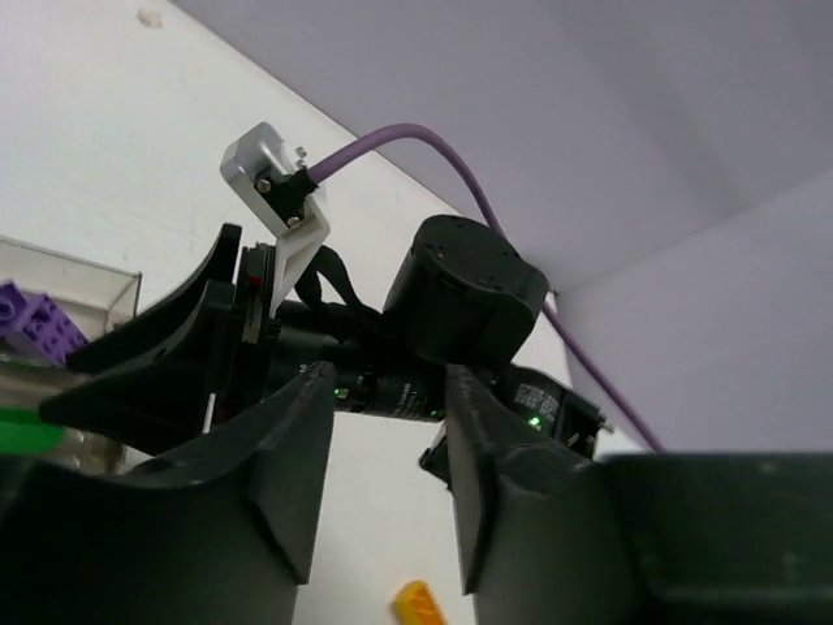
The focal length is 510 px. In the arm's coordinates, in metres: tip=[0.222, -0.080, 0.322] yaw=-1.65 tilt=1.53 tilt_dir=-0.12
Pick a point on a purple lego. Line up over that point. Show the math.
Purple lego: at (39, 328)
Where the gripper would land: (44, 538)
Gap right in the picture: about -0.061 m
Gap up in the picture: about 0.111 m
Picture right, in the arm's axes = (cos(yaw), sin(yaw)) = (cos(-1.65), sin(-1.65)) = (-0.079, -0.997)
Picture up, in the arm's axes = (-sin(yaw), cos(yaw)) = (0.997, -0.079)
Move = gap right * picture right + gap up * picture up = -0.061 * (-0.079, -0.997) + 0.111 * (0.997, -0.079) = (0.115, 0.052) m
New position = tip + move = (0.222, -0.080) + (0.115, 0.052) = (0.337, -0.028) m
Length of the move = sqrt(0.115^2 + 0.052^2) = 0.126 m
Already lined up (within 0.02 m)? 0.126 >= 0.02, so no
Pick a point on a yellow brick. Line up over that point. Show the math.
Yellow brick: at (414, 604)
Where the gripper would land: (44, 538)
Gap right in the picture: about 0.318 m
Gap up in the picture: about -0.009 m
Picture right, in the arm's axes = (cos(yaw), sin(yaw)) = (cos(-1.65), sin(-1.65)) = (-0.079, -0.997)
Picture up, in the arm's axes = (-sin(yaw), cos(yaw)) = (0.997, -0.079)
Move = gap right * picture right + gap up * picture up = 0.318 * (-0.079, -0.997) + (-0.009) * (0.997, -0.079) = (-0.034, -0.316) m
New position = tip + move = (0.222, -0.080) + (-0.034, -0.316) = (0.188, -0.396) m
Length of the move = sqrt((-0.034)^2 + (-0.316)^2) = 0.318 m
Already lined up (within 0.02 m)? 0.318 >= 0.02, so no
